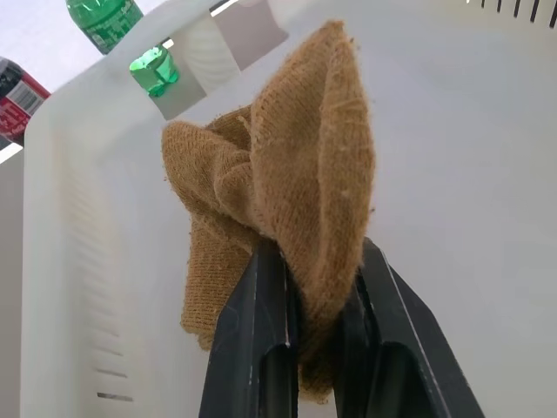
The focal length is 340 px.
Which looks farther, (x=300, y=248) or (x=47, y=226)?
(x=47, y=226)

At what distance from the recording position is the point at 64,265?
142mm

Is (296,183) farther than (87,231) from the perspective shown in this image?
No

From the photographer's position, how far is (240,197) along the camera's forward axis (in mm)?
85

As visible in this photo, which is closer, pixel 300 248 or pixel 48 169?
pixel 300 248

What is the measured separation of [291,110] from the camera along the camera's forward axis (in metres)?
0.069

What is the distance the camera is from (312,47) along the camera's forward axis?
6.4 cm

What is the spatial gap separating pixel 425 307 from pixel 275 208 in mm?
33

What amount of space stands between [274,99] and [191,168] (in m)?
0.038

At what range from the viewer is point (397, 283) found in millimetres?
64

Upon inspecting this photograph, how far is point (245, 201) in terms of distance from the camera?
3.31 inches

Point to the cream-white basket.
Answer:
(77,286)

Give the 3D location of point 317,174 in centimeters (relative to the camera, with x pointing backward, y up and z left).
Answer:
(-6.5, 0.7, -0.8)

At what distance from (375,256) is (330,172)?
2.1 centimetres

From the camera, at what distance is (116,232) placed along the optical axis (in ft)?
0.622

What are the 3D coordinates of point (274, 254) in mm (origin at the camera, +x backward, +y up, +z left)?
(-75, -10, 0)

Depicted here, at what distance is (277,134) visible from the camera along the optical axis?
7.1 cm
